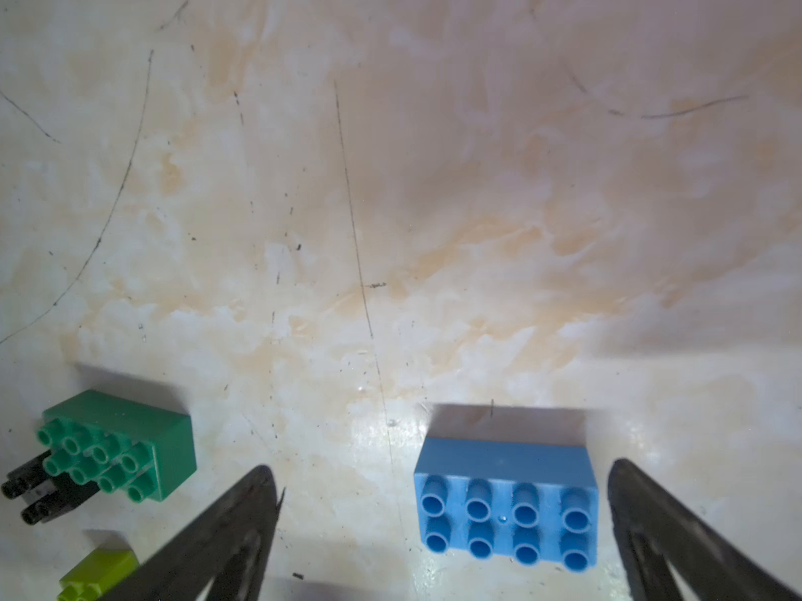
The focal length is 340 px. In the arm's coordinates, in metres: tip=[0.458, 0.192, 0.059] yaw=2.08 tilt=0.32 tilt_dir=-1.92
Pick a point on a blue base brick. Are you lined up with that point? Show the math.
Blue base brick: pixel (507, 499)
Where the gripper would land: (465, 401)
Offset right in the picture ≈ 0.018 m
Offset up in the picture ≈ -0.021 m
Picture right, in the arm's axes = (cos(yaw), sin(yaw)) = (cos(2.08), sin(2.08)) = (-0.487, 0.873)
Picture up, in the arm's axes = (-sin(yaw), cos(yaw)) = (-0.873, -0.487)
Move = offset right × picture right + offset up × picture up = 0.018 × (-0.487, 0.873) + (-0.021) × (-0.873, -0.487) = (0.010, 0.026) m
Goal = tip + move = (0.458, 0.192) + (0.010, 0.026) = (0.468, 0.218) m
Length of the move = √(0.010² + 0.026²) = 0.028 m
Lined up (within 0.02 m)? 0.028 ≥ 0.02, so no
